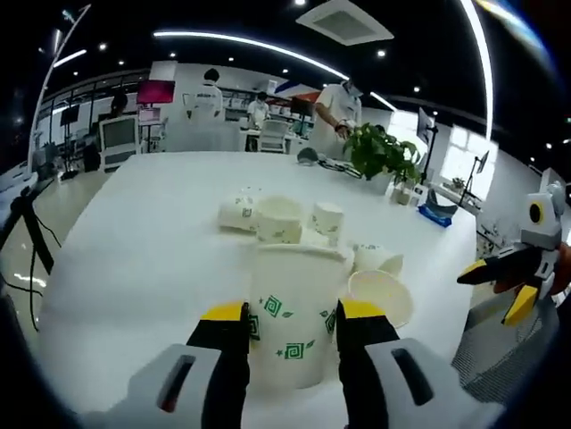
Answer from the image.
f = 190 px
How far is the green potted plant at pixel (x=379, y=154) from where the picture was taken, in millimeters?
Measured from the camera, the green potted plant at pixel (x=379, y=154) is 694 mm away.
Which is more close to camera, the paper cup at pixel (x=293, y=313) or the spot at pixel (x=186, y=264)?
In the depth comparison of the paper cup at pixel (x=293, y=313) and the spot at pixel (x=186, y=264), the closer one is the paper cup at pixel (x=293, y=313).
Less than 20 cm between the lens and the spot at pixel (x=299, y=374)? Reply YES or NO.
YES
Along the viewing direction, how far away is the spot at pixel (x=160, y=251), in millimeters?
The spot at pixel (x=160, y=251) has a depth from the camera of 243 mm.
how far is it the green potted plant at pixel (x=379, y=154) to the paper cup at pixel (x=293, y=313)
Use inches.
The vector from the green potted plant at pixel (x=379, y=154) to the paper cup at pixel (x=293, y=313) has a length of 30.5 in.
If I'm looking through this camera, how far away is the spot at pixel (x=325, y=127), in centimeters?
The z-distance from the camera to the spot at pixel (x=325, y=127) is 152.7 cm.
